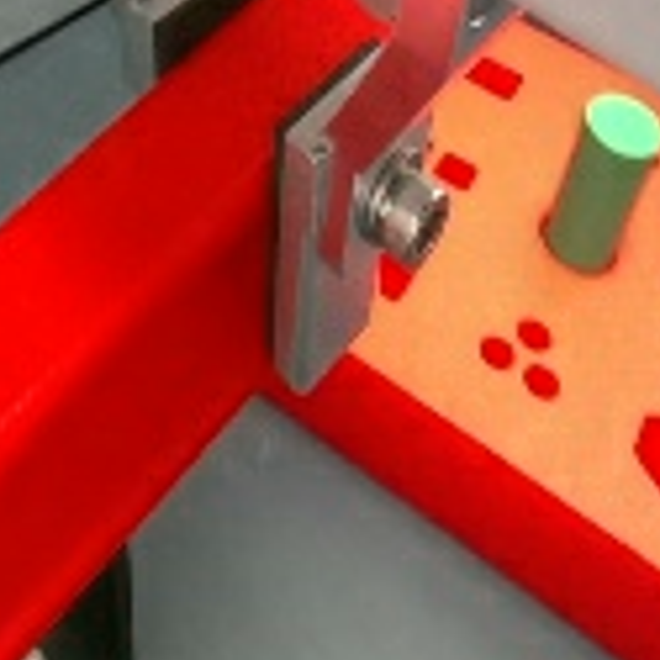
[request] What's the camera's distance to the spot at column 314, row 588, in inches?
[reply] The spot at column 314, row 588 lies at roughly 13.6 inches from the camera.
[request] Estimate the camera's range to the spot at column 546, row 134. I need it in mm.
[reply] The estimated depth of the spot at column 546, row 134 from the camera is 450 millimetres.
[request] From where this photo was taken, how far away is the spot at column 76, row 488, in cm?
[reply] Along the camera's viewing axis, the spot at column 76, row 488 is 13.0 centimetres out.
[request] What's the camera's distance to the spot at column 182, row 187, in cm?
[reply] Seen from the camera, the spot at column 182, row 187 lies at a depth of 13.9 centimetres.
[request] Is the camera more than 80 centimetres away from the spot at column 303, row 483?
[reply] no
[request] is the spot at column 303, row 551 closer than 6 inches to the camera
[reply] no
